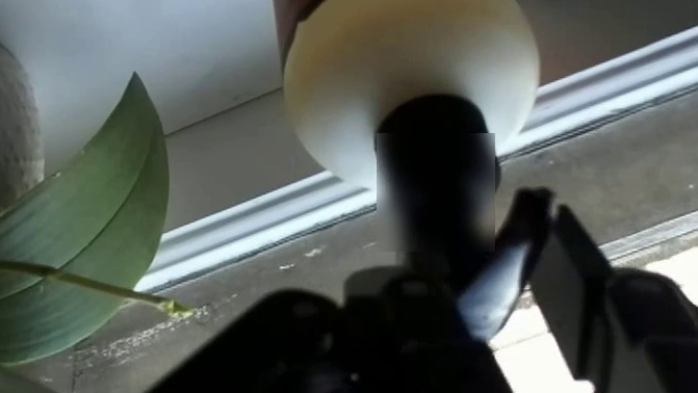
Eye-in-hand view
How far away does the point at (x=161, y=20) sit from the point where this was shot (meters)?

0.297 m

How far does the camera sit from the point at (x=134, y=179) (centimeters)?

25.6 cm

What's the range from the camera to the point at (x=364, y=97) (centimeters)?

18.6 cm

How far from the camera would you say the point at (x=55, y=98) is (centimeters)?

32.0 cm

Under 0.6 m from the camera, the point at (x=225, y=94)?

yes

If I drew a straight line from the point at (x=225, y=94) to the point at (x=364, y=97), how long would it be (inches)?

6.2 in

